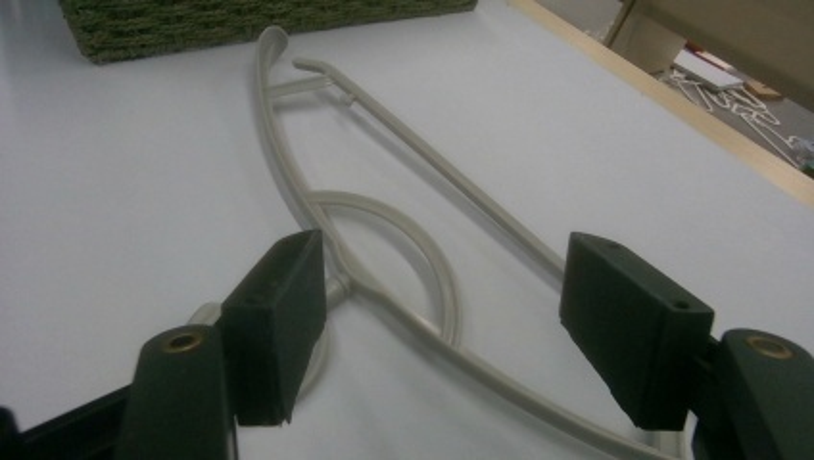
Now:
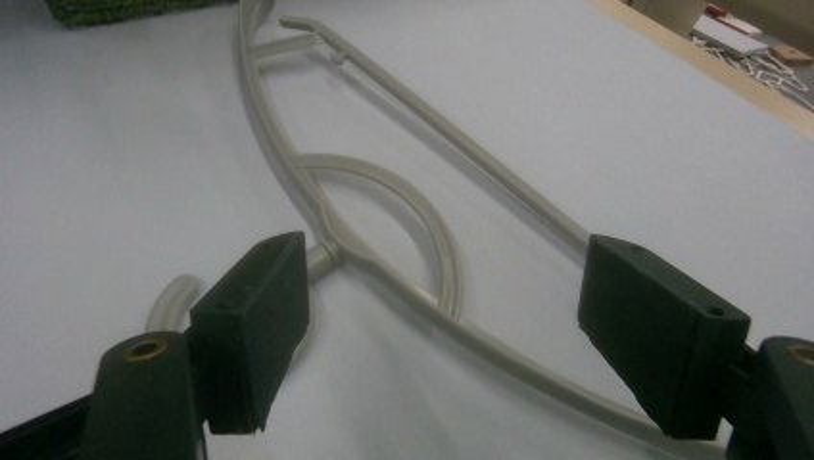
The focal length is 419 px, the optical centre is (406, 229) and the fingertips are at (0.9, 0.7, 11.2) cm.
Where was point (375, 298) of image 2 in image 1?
[383, 327]
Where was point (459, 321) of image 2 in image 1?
[459, 348]
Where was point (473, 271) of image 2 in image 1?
[470, 302]
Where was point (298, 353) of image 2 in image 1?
[314, 376]
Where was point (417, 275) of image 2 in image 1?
[420, 305]
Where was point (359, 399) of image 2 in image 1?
[371, 420]
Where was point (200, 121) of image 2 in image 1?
[219, 156]
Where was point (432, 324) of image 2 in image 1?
[435, 352]
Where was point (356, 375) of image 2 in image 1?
[367, 398]
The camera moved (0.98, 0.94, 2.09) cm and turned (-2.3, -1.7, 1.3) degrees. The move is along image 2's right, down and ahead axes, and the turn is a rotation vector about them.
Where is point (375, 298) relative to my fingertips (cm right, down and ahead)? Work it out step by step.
In image 1: (383, 327)
Lens distortion: small
Without the rotation = (383, 327) rotated by (2.3, 1.7, -1.3) degrees = (398, 310)
Shift in x = 398 - 375 = 23 px
Pixels from centre = 398 - 406 = -8 px
Depth = (focal length × move right - pixels from centre × move ahead) / shift = (419 × 0.98 - (-8) × 2.09) / 23 = (410.62 - (-16.72)) / 23 = 427.34 / 23 = 18.6 cm
Right of the camera = (x - centre x) × depth / focal length = (375 - 406) × 18.6 / 419 = -1.4 cm
Down from the camera = (y - centre y) × depth / focal length = (298 - 229) × 18.6 / 419 = 3.1 cm
Offset = (right, down, depth) - fingertips = (-1.4, 3.1, 18.6) - (0.9, 0.7, 11.2) = (-2.3, 2.4, 7.4) cm
Would closing now pinch that exact spot? no
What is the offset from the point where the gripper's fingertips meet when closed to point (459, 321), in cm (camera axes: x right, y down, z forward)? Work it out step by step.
In image 1: (459, 348)
Lens distortion: small
Without the rotation = (459, 348) rotated by (2.3, 1.7, -1.3) degrees = (474, 329)
Shift in x = 474 - 459 = 15 px
Pixels from centre = 474 - 406 = 68 px
Depth = (focal length × move right - pixels from centre × move ahead) / shift = (419 × 0.98 - 68 × 2.09) / 15 = (410.62 - 142.12) / 15 = 268.5 / 15 = 17.9 cm
Right of the camera = (x - centre x) × depth / focal length = (459 - 406) × 17.9 / 419 = 2.3 cm
Down from the camera = (y - centre y) × depth / focal length = (321 - 229) × 17.9 / 419 = 3.9 cm
Offset = (right, down, depth) - fingertips = (2.3, 3.9, 17.9) - (0.9, 0.7, 11.2) = (1.4, 3.2, 6.7) cm
Would closing now pinch that exact spot? no
